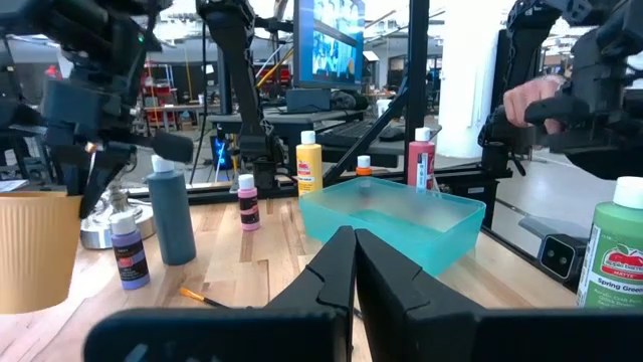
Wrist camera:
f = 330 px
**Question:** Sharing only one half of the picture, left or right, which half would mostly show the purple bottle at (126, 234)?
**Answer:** Left

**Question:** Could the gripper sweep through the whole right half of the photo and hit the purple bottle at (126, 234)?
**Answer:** No

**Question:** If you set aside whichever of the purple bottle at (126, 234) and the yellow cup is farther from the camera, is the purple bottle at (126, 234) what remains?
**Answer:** No

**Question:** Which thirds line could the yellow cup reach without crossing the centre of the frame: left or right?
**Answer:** Left

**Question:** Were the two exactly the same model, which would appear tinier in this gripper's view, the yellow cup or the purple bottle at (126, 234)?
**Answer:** The purple bottle

